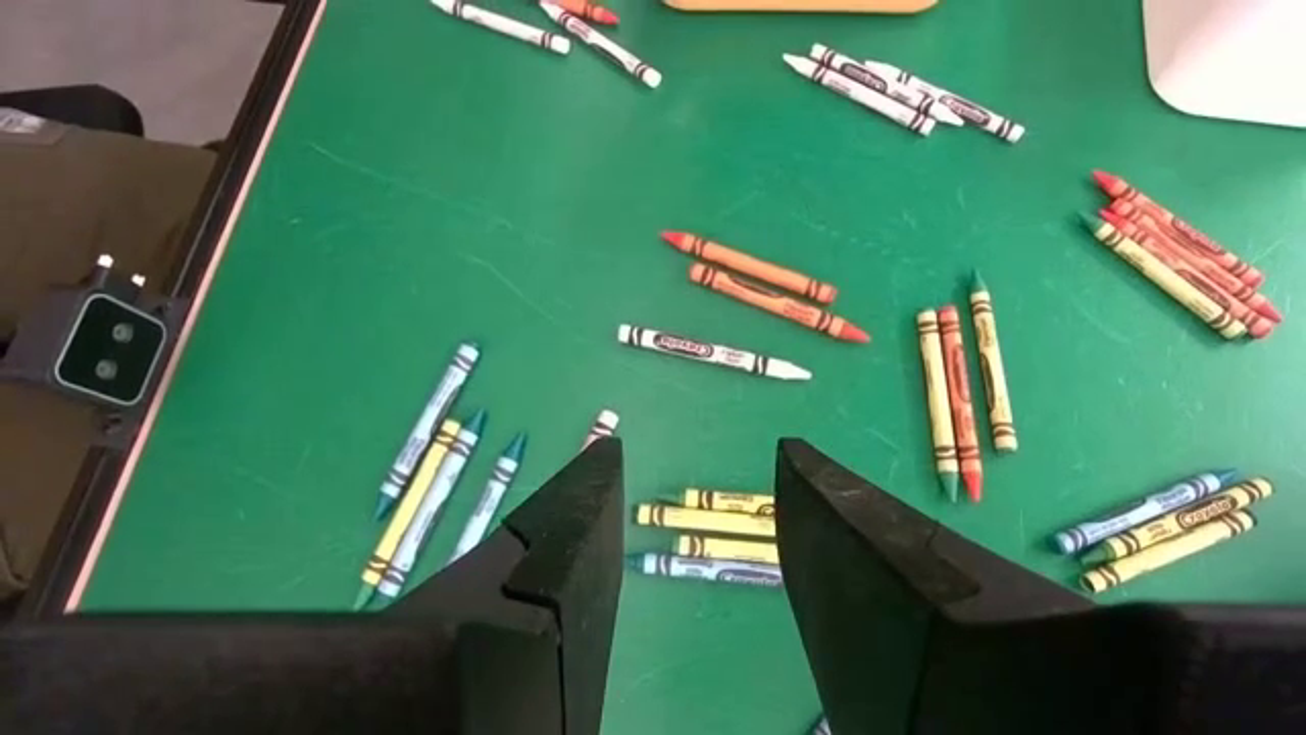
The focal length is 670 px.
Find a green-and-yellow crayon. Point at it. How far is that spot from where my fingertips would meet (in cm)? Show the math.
Where the fingertips would meet: at (713, 474), depth ~ 10.9 cm
Green-and-yellow crayon: at (1253, 488), depth ~ 28.5 cm
Ahead = object depth - fingertip depth = 28.5 - 10.9 = 17.6 cm
Right of the fingertips ~ 25.2 cm
Down from the fingertips ~ 3.7 cm
Total distance = sqrt(ahead**2 + right**2 + down**2) = sqrt(17.6**2 + 25.2**2 + 3.7**2) = 31.0 cm
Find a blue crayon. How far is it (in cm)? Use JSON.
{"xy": [1204, 482], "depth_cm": 28.6}
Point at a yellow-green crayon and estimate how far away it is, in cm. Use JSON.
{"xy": [668, 517], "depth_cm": 28.8}
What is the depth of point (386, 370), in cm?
32.3
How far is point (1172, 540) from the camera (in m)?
0.279
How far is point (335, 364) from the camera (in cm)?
32.4
